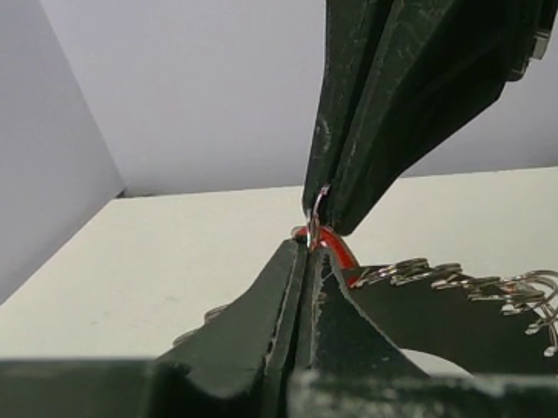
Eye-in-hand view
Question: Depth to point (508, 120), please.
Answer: 73 centimetres

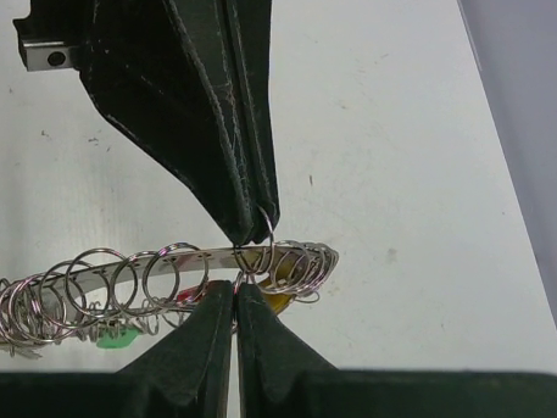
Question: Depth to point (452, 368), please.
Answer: 55 centimetres

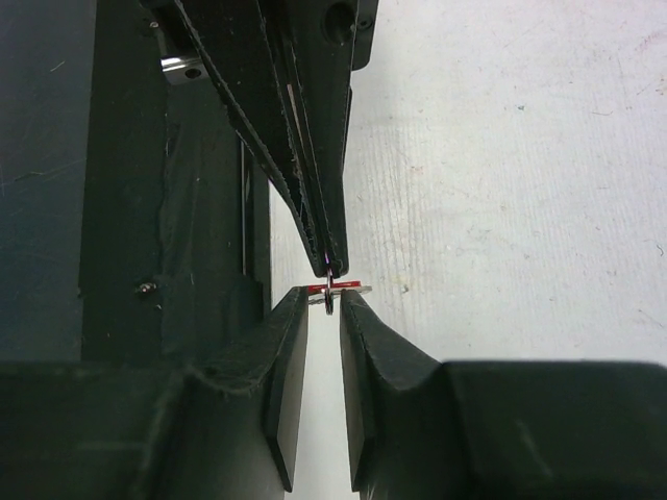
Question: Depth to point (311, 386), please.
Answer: 31 centimetres

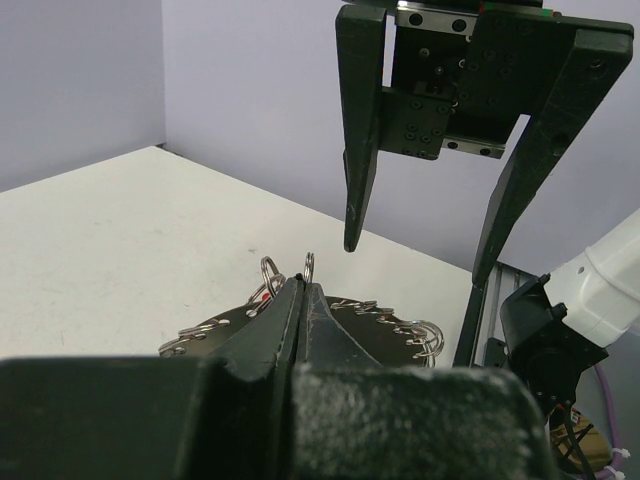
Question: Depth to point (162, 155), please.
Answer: 81 centimetres

